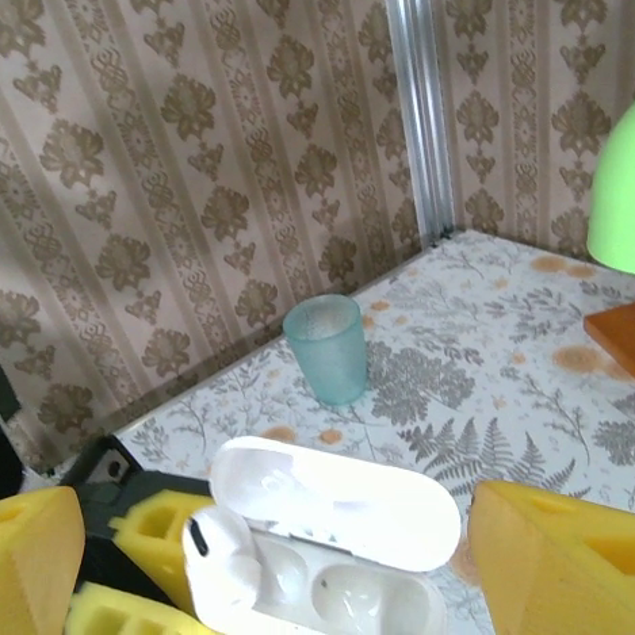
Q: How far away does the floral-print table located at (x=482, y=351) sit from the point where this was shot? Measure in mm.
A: The distance between the lens and the floral-print table is 560 mm.
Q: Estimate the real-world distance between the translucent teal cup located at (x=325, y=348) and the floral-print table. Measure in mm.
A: As the crow flies, the translucent teal cup to the floral-print table is 186 mm.
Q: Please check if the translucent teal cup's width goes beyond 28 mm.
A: yes
